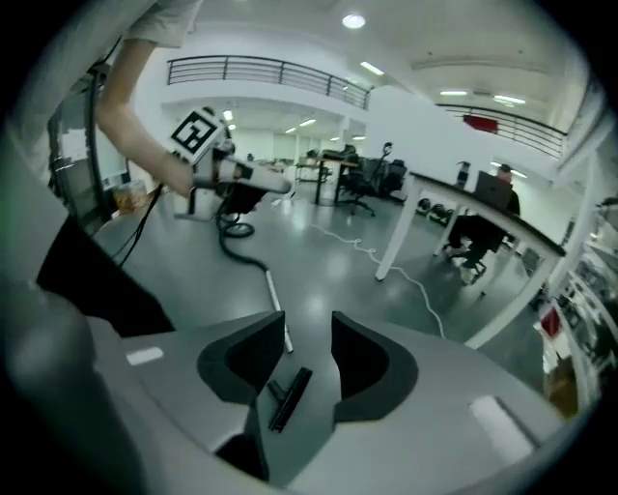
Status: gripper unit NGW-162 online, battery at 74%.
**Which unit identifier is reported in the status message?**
The reported unit identifier is NGW-162.

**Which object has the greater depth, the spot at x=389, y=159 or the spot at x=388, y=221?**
spot at x=389, y=159

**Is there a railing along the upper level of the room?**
Yes, a dark railing runs along the upper level.

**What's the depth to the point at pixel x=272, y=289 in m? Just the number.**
0.79

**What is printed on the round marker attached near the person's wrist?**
The marker is square rather than round, and it bears a black-and-white pattern.

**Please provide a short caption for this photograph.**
Fisheye gripper view of an indoor workspace

